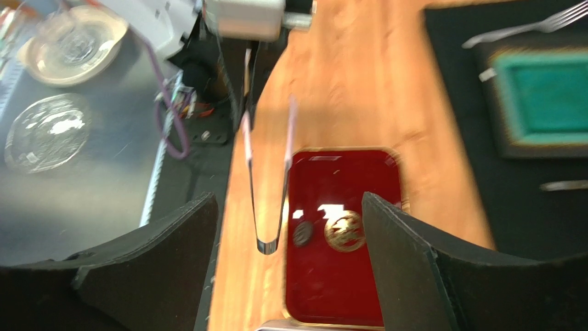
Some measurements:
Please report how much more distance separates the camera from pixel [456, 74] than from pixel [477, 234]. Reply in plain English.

Relative to pixel [477, 234], pixel [456, 74] is further back by 3.0 in.

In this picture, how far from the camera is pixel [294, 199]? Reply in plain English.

The distance between the lens and pixel [294, 199] is 17.4 in.

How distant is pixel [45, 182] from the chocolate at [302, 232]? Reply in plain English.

The distance from the chocolate at [302, 232] to pixel [45, 182] is 17.5 in.

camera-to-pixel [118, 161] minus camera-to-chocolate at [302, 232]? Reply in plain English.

Relative to the camera, pixel [118, 161] is deeper than the chocolate at [302, 232] by 3.3 in.

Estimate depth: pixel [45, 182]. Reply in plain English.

The camera's distance to pixel [45, 182] comes out to 19.5 in.

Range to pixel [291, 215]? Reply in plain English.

Relative to the camera, pixel [291, 215] sits at a depth of 17.1 in.

